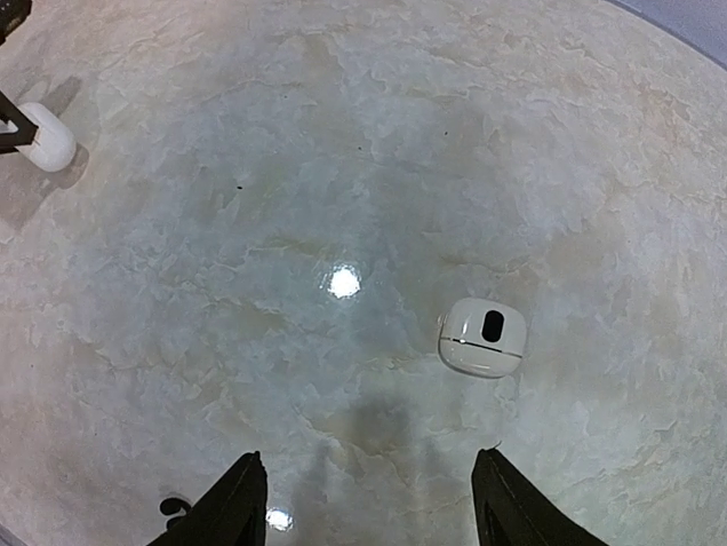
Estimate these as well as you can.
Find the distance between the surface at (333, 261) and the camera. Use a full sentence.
The z-distance from the camera to the surface at (333, 261) is 25.1 cm.
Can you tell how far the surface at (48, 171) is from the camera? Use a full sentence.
The surface at (48, 171) lies at roughly 24.3 cm from the camera.
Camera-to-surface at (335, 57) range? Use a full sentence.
The surface at (335, 57) is at a depth of 28.3 cm.
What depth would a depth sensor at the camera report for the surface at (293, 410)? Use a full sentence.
The camera is separated from the surface at (293, 410) by 23.2 cm.
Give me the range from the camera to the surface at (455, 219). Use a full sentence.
From the look of it, the surface at (455, 219) is 25.8 cm from the camera.
